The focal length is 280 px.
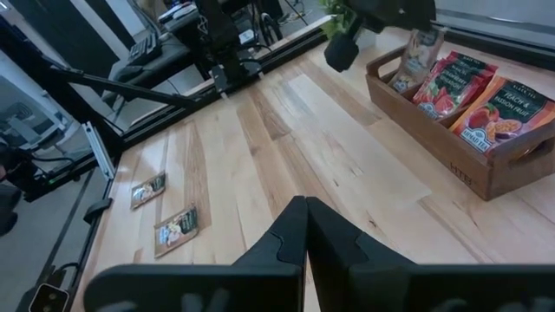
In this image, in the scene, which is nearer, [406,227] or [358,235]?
[358,235]

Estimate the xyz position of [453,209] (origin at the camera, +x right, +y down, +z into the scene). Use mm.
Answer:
(175, 52, 281)

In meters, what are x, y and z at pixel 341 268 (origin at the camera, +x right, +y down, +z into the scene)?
(0.014, 0.025, 0.064)

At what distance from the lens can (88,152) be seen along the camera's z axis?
758mm

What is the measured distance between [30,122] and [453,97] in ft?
11.313

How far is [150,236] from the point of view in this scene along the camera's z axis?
0.438 m

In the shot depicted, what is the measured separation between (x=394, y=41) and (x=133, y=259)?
0.620m

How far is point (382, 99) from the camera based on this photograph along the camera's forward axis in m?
0.415

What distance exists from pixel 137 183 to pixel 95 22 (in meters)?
2.471

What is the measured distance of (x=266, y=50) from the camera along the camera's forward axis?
787 mm

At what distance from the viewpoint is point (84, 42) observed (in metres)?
2.308

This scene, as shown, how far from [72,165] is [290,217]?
0.864 meters

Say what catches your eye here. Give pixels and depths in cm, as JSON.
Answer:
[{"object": "long wooden tray", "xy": [452, 152], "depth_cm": 29.2}, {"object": "orange peach sachet", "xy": [502, 109], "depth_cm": 26.5}, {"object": "held sachet", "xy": [414, 53], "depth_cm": 39.4}]

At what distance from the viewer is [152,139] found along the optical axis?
71.2cm

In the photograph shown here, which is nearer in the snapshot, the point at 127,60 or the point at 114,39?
the point at 127,60

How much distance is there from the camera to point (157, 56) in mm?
1094

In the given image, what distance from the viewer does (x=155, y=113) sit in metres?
0.780

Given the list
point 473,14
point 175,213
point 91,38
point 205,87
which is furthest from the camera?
point 91,38
